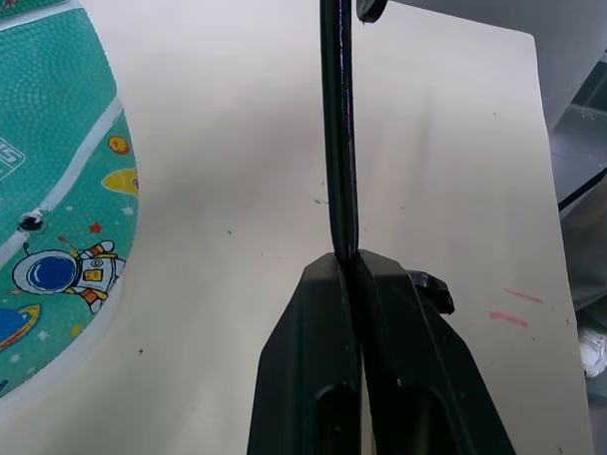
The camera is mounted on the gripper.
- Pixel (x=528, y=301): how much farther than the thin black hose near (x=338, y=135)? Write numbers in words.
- one hundred twenty-nine millimetres
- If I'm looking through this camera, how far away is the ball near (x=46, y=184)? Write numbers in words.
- one hundred forty-eight millimetres
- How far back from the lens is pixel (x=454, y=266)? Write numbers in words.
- two hundred twenty-four millimetres
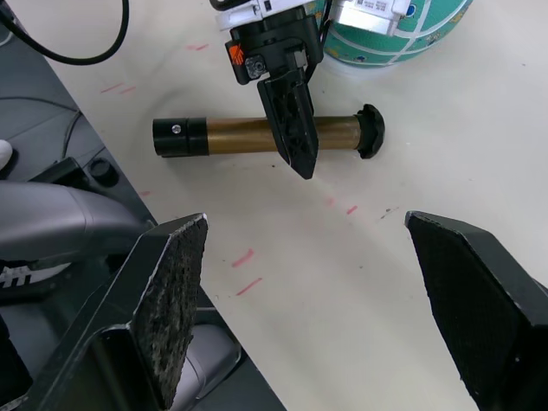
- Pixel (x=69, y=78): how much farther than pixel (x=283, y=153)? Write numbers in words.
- seventy-seven millimetres
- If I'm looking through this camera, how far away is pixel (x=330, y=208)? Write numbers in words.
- two hundred eighty-three millimetres
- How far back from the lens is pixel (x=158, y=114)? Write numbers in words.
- three hundred eight millimetres
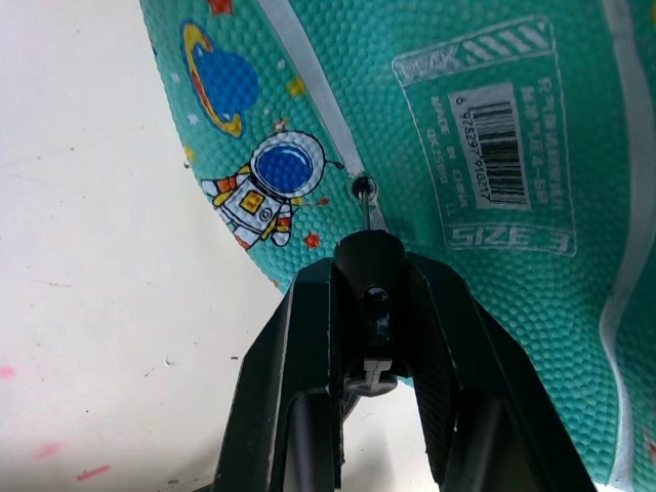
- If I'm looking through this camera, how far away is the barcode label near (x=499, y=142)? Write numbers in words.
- eighty-four millimetres
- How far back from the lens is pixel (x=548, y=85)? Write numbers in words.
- seventy-three millimetres
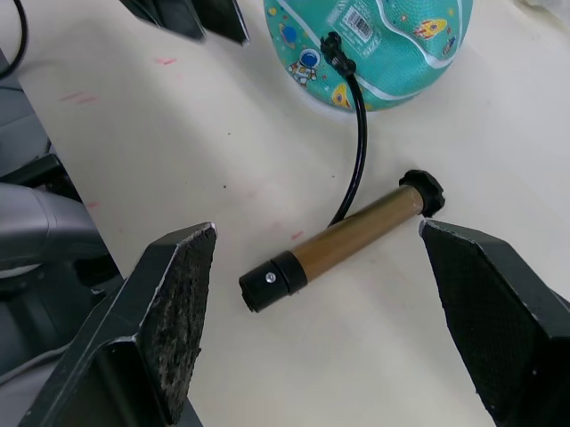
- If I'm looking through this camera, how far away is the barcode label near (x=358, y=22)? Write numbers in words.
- two hundred eighty-seven millimetres
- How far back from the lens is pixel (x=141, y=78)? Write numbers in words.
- three hundred thirty-nine millimetres
